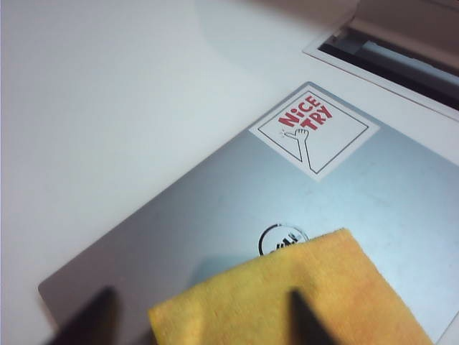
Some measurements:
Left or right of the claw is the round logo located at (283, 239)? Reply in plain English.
Horizontally, the round logo located at (283, 239) is offset from the gripper to the right.
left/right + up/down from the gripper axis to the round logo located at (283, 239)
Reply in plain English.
To center the round logo located at (283, 239) on the tool axis, the gripper moves 4.6 cm right and 10.0 cm down.
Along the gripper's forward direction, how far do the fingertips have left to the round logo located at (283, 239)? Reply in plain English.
The approach depth from the fingertips to the round logo located at (283, 239) is about 13.2 cm.
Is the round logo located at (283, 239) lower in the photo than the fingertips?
No.
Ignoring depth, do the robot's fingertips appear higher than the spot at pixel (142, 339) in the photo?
Yes.
